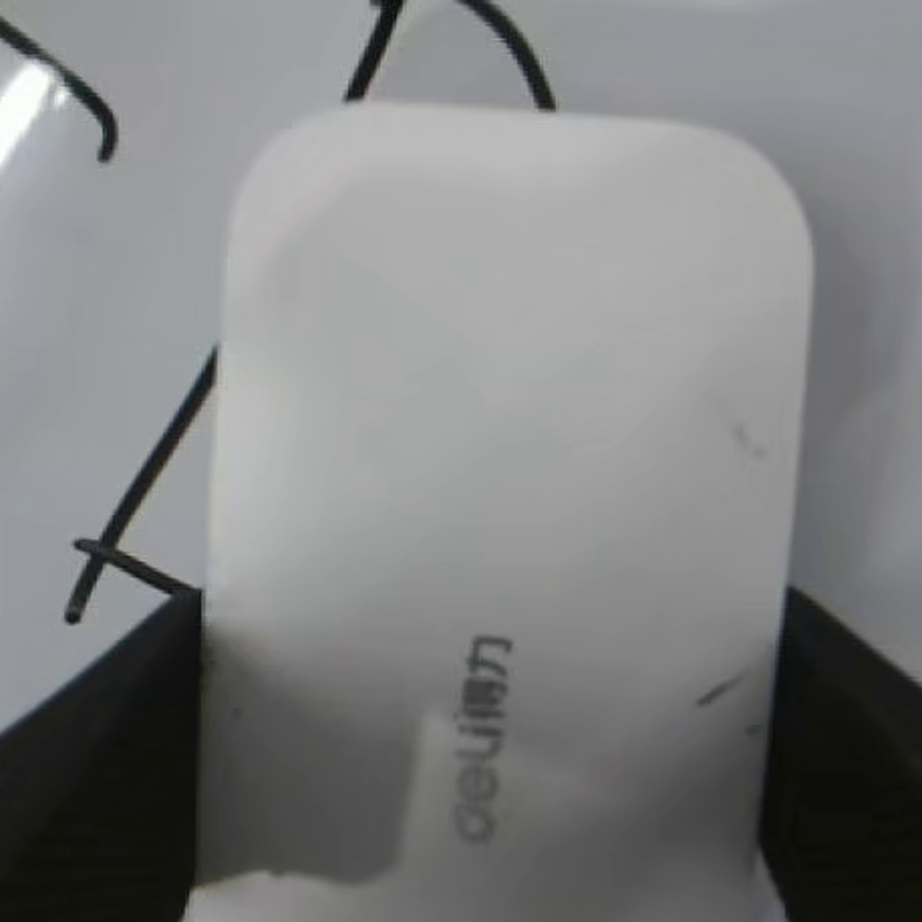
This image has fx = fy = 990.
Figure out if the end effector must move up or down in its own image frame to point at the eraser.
up
